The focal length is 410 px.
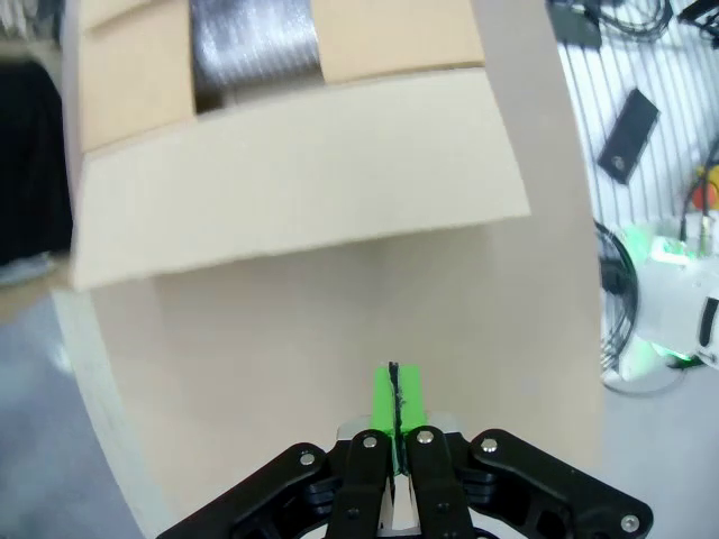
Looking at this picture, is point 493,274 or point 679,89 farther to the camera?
point 679,89

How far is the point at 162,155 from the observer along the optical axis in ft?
0.945

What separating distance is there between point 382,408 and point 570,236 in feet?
1.155

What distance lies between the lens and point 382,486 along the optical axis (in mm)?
85

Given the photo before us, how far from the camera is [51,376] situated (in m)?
1.498

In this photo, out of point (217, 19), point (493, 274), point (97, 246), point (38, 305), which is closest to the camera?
point (97, 246)

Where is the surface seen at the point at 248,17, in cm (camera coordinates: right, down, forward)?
(-10.1, -23.9, 31.8)

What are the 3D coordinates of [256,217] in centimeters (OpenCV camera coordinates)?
(-6.6, -3.7, 26.1)

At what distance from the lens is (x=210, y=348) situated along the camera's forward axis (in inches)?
17.05

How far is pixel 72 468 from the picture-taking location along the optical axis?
156.4cm

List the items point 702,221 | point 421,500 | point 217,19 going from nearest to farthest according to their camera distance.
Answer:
1. point 421,500
2. point 217,19
3. point 702,221

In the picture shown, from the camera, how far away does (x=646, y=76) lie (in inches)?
18.77

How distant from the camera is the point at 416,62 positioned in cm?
27.8

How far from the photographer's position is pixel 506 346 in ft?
1.342

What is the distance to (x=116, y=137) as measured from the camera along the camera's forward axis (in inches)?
11.84

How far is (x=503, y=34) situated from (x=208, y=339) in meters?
0.466

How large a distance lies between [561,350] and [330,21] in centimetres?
39.7

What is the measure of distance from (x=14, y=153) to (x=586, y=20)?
0.845 meters

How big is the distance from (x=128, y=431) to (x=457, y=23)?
6.033 ft

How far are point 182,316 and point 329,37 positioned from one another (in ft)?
1.078

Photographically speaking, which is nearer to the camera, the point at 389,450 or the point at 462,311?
the point at 389,450

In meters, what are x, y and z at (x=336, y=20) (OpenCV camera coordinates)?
(-0.016, -0.197, 0.275)

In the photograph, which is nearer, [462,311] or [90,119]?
[90,119]
